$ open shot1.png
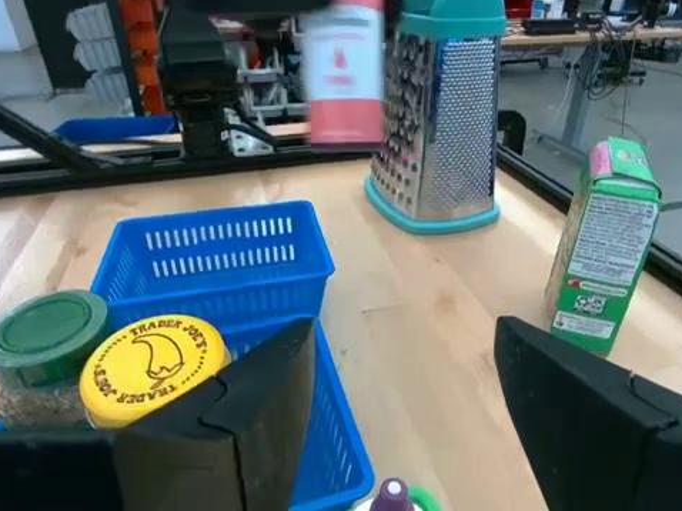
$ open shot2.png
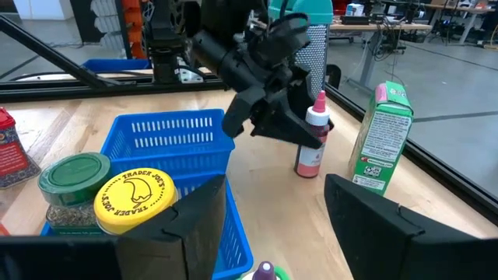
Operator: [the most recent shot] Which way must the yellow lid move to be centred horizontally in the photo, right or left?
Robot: Right
